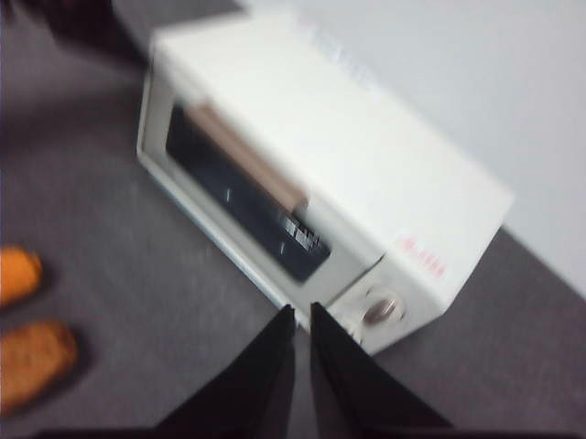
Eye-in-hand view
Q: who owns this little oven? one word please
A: unknown
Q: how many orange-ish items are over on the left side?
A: two
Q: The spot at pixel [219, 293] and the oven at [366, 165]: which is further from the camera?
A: the spot at pixel [219, 293]
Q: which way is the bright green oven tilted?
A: the oven is white, not green
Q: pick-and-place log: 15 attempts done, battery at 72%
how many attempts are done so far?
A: 15 attempts
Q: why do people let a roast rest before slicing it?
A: so it keeps its juices
